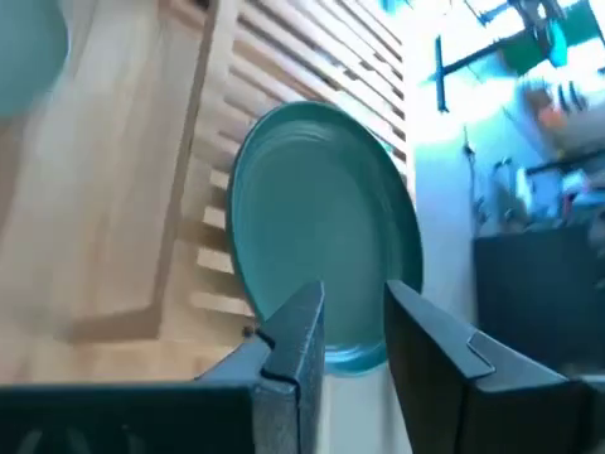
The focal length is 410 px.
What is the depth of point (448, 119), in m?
3.111
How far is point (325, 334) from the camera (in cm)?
28.6
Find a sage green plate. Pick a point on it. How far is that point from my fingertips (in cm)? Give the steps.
Where the fingertips would meet: pixel (362, 298), depth ≈ 10.9 cm
Sage green plate: pixel (322, 215), depth ≈ 31.5 cm
Ahead = object depth − fingertip depth = 31.5 − 10.9 = 20.6 cm
Right of the fingertips ≈ -1.1 cm
Down from the fingertips ≈ -2.9 cm
Total distance = √(ahead² + right² + down²) = √(20.6² + (-1.1)² + (-2.9)²) = 20.8 cm
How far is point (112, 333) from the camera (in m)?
0.272
